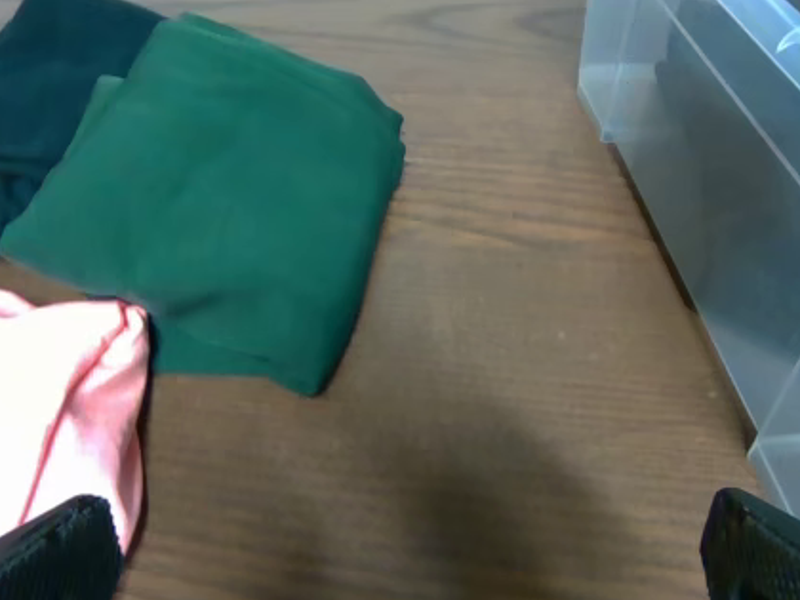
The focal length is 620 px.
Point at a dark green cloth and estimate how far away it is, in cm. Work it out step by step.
Location: (206, 212)
Opposite edges: (69, 152), (370, 266)
Size in the image = sqrt((370 - 69)^2 + (266 - 152)^2) = 322 px
True size: about 12.6 cm
Distance from the camera = focal length * true size / size in the image = 620 * 12.6 / 322 = 24.3 cm
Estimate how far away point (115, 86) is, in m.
0.281
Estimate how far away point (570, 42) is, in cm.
45.2
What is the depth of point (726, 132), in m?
0.213
